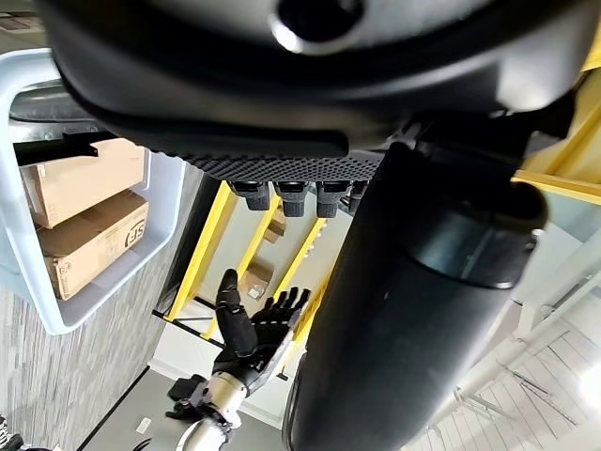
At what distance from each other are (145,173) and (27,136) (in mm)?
296

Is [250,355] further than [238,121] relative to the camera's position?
Yes

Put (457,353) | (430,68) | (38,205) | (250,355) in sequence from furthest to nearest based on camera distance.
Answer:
(38,205) → (250,355) → (457,353) → (430,68)

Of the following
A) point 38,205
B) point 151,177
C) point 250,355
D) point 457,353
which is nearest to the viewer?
point 457,353

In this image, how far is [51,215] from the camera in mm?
532

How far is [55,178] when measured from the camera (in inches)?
19.66

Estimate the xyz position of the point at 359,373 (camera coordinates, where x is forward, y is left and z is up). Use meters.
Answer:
(0.069, -0.011, -0.034)

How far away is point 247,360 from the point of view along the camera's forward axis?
38.0cm

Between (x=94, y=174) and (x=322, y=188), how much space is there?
0.629 metres

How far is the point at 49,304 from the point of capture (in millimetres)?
529

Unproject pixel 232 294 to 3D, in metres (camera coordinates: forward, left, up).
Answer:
(0.369, 0.106, -0.076)

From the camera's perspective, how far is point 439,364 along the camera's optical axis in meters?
0.064

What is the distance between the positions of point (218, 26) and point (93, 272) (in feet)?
2.691

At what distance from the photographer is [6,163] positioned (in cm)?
32.5

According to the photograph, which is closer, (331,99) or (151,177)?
(331,99)

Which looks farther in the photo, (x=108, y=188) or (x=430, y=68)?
(x=108, y=188)

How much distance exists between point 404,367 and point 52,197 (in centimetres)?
67.7

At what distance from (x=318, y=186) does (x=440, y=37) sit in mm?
101

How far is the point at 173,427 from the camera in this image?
1.132 feet

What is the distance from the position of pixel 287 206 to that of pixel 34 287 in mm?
574

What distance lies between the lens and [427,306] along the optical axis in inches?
2.30

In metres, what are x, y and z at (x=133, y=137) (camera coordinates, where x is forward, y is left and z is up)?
(0.059, 0.037, 0.020)

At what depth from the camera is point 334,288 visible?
0.239 ft
